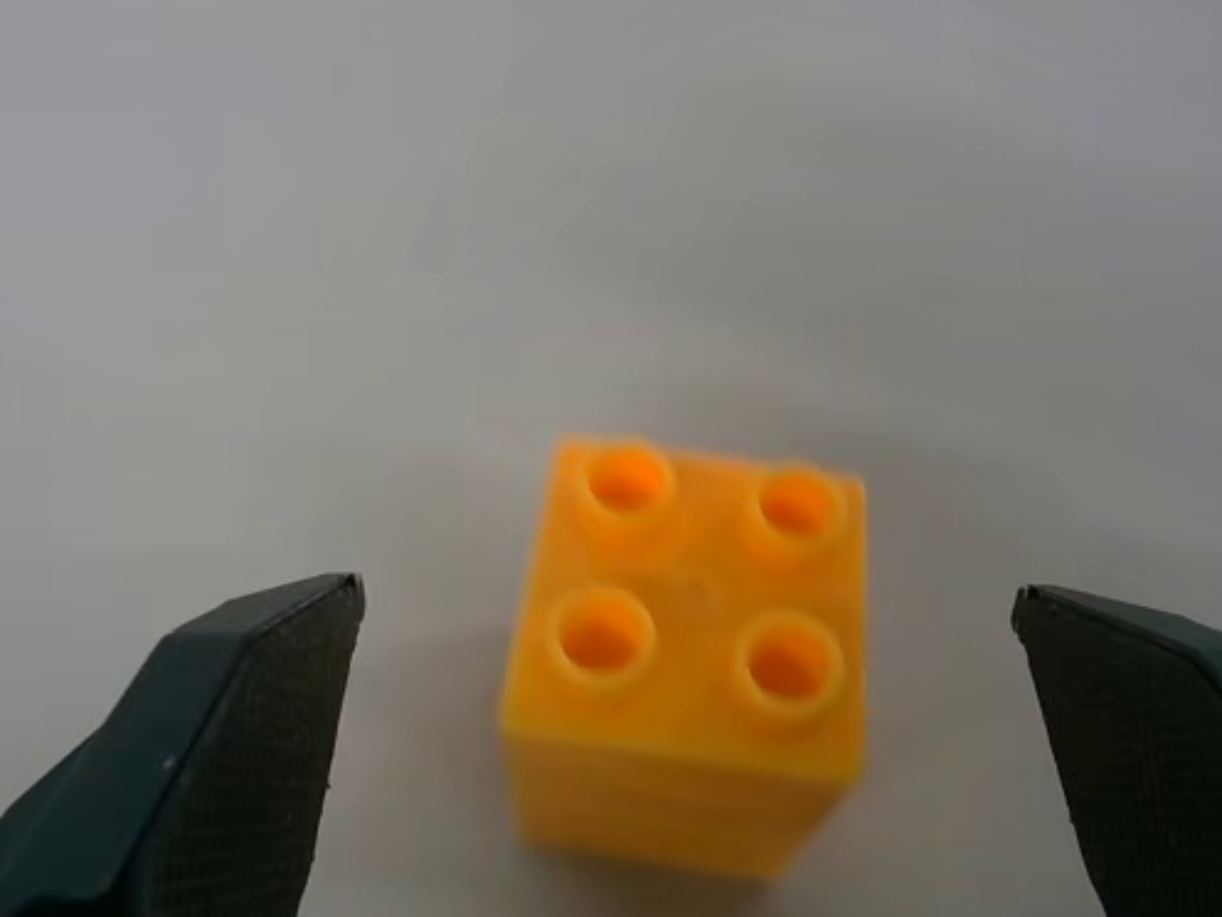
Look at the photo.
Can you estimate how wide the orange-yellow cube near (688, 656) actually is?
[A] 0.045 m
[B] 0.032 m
[B] 0.032 m
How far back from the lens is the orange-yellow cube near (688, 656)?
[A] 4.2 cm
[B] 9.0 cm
[B] 9.0 cm
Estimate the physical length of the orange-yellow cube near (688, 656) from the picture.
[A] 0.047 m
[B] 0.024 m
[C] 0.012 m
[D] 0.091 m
[A] 0.047 m
